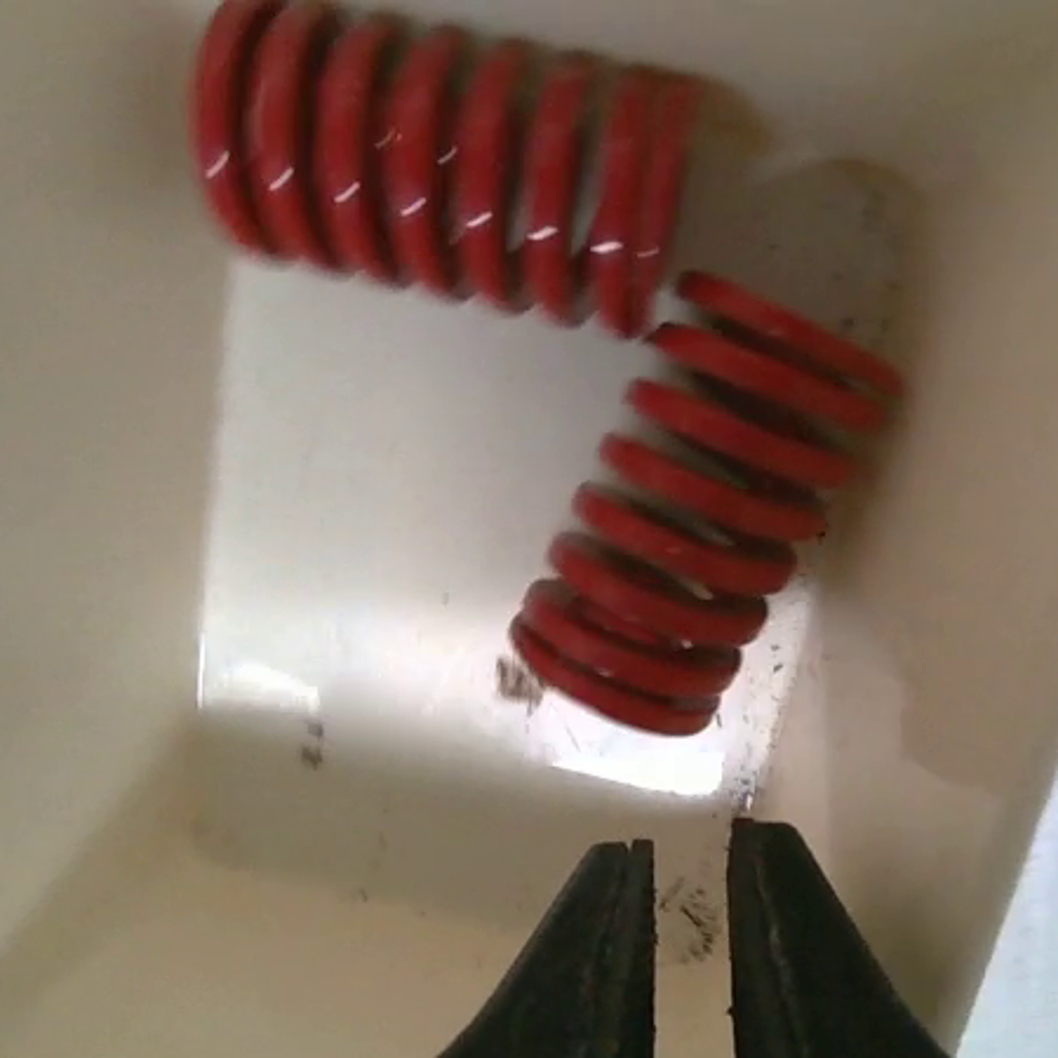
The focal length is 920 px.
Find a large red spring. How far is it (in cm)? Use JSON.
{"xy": [436, 163], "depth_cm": 9.5}
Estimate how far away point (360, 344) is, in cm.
13.1
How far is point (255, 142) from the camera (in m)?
0.095
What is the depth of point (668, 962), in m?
0.151
